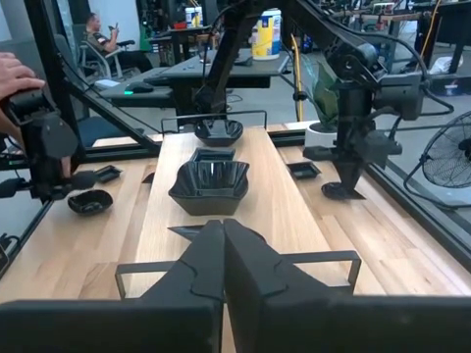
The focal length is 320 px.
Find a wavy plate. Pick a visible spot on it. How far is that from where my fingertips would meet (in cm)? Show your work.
Where the fingertips would meet: pixel (223, 233), depth ≈ 10.9 cm
Wavy plate: pixel (213, 184), depth ≈ 39.5 cm
Forward = object depth - fingertip depth = 39.5 - 10.9 = 28.6 cm
Right of the fingertips ≈ 1.5 cm
Down from the fingertips ≈ -1.2 cm
Total distance = √(forward² + right² + down²) = √(28.6² + 1.5² + (-1.2)²) = 28.7 cm
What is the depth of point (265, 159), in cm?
49.6
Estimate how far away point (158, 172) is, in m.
0.486
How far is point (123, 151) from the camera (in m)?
0.908
